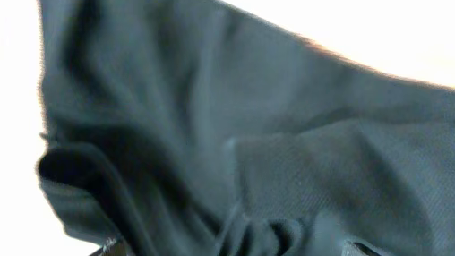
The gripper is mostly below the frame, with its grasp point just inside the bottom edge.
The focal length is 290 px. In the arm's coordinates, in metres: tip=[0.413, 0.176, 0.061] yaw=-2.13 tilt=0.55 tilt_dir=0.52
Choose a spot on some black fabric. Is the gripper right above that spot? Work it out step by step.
Black fabric: pixel (321, 180)
Going straight down, the gripper lands at: (283, 213)
Offset right in the image ≈ 0.014 m
Offset up in the image ≈ 0.015 m
Image right, in the arm's axes = (cos(yaw), sin(yaw)) = (cos(-2.13), sin(-2.13)) = (-0.531, -0.848)
Image up, in the arm's axes = (-sin(yaw), cos(yaw)) = (0.848, -0.531)
Move = offset right × image right + offset up × image up = 0.014 × (-0.531, -0.848) + 0.015 × (0.848, -0.531) = (0.005, -0.020) m
New position = tip + move = (0.413, 0.176) + (0.005, -0.020) = (0.418, 0.156) m
Distance to move = √(0.005² + (-0.020)²) = 0.021 m
Lined up (within 0.02 m)? 0.021 ≥ 0.02, so no
